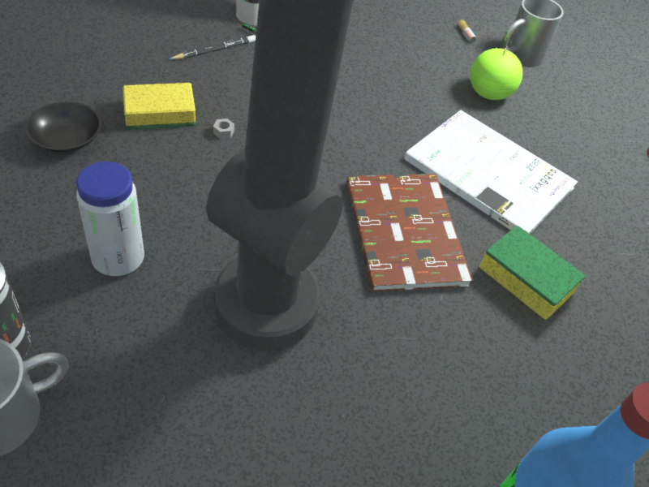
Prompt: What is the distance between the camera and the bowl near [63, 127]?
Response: Around 94.0 centimetres.

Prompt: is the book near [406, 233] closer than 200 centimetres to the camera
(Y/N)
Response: Y

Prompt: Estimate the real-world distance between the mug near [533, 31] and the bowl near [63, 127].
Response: Roughly 73.4 centimetres.

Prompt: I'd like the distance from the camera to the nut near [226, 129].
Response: Around 96.0 centimetres.

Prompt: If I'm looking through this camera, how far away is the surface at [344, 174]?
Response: 95.0 centimetres or so.

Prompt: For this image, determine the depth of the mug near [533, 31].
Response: It's about 111.5 centimetres away.

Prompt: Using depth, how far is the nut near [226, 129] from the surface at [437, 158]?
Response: I'd say 29.7 centimetres.

